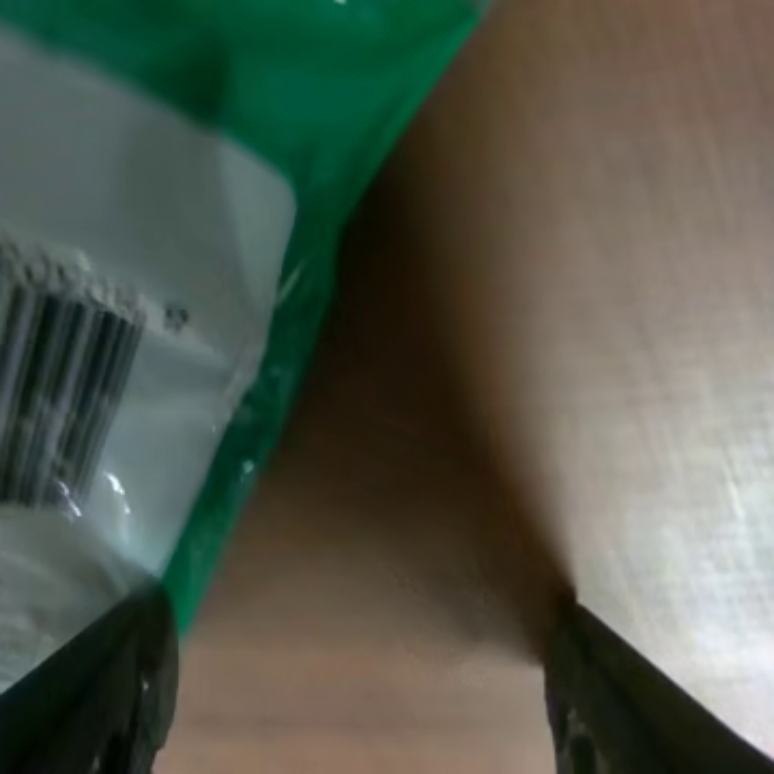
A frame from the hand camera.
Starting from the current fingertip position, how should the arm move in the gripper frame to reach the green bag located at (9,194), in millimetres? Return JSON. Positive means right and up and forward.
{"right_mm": -32, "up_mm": 60, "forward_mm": -4}

